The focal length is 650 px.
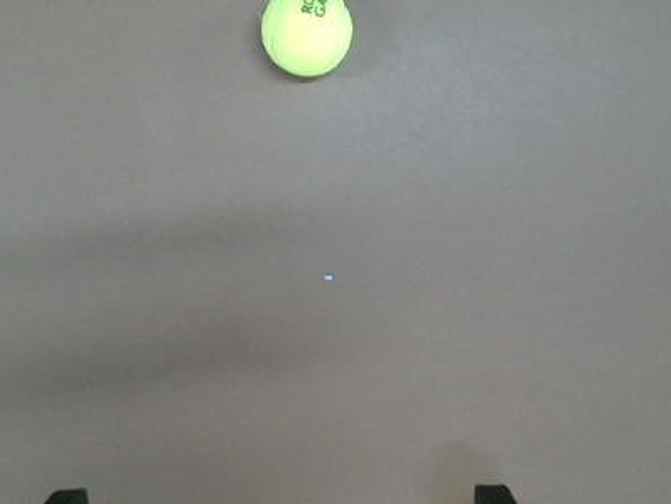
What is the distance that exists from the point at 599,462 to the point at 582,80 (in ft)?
1.113

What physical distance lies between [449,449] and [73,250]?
1.216ft

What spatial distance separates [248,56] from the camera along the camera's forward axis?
20.74 inches

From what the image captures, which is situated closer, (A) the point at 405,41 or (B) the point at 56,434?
(A) the point at 405,41

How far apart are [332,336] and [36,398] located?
0.265m

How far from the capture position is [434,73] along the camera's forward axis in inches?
21.04

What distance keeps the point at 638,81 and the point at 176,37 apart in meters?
0.380

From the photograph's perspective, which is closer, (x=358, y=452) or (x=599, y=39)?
(x=599, y=39)

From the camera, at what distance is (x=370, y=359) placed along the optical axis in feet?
1.866

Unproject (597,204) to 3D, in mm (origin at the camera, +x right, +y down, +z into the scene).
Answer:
(222, -40, 556)

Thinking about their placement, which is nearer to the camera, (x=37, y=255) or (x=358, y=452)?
(x=37, y=255)

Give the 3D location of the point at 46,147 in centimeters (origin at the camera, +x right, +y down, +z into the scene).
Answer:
(-23.8, -8.6, 53.1)

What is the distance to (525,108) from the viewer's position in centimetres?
54.2

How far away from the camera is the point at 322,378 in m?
0.570

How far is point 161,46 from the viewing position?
523 mm

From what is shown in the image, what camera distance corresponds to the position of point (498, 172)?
548mm

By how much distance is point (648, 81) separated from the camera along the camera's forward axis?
54.2 centimetres

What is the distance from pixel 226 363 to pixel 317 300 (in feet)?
0.316

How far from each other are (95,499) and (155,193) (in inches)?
11.14

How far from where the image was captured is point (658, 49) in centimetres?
53.8

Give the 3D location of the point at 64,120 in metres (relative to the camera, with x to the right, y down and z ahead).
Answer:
(-0.221, -0.107, 0.529)
